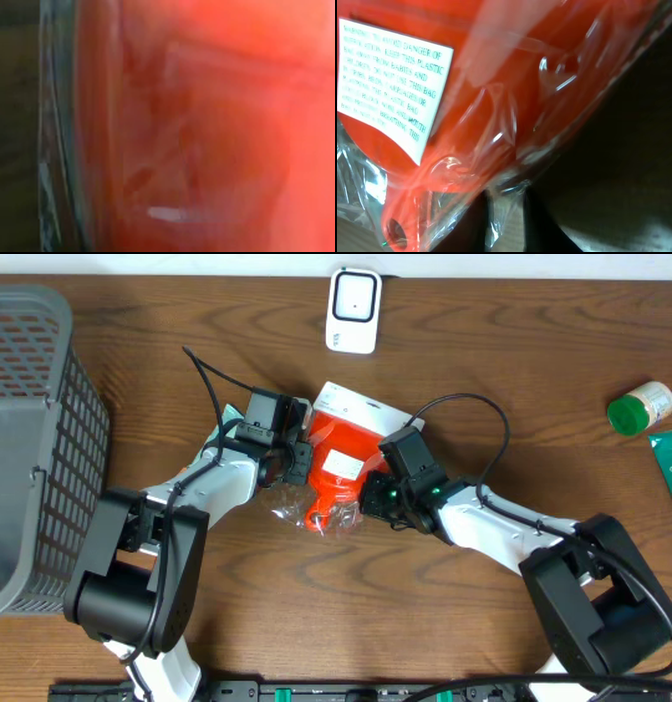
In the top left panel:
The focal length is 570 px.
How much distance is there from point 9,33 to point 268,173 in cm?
5.0

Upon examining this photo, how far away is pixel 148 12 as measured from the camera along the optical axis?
0.093m

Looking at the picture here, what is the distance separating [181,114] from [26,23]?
0.030 metres

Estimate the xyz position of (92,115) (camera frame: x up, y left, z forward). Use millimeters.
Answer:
(2, 12, 91)

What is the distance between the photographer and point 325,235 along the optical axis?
4.20 inches

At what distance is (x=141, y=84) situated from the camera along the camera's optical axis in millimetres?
93

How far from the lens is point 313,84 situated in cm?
10.5

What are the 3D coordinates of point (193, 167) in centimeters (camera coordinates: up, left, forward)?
(-0.7, -0.4, 9.8)

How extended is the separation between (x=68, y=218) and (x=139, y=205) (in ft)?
0.040

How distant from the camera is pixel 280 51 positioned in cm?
10.3

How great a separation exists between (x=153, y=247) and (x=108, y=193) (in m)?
0.012

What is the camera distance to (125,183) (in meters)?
0.094

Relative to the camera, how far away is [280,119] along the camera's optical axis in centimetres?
10.3

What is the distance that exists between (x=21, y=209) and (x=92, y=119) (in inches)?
0.73

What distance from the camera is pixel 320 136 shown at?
106 mm

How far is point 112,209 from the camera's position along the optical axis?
9.4 centimetres

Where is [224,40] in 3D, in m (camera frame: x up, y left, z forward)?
(0.015, -0.009, 0.098)

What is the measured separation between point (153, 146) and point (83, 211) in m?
0.016
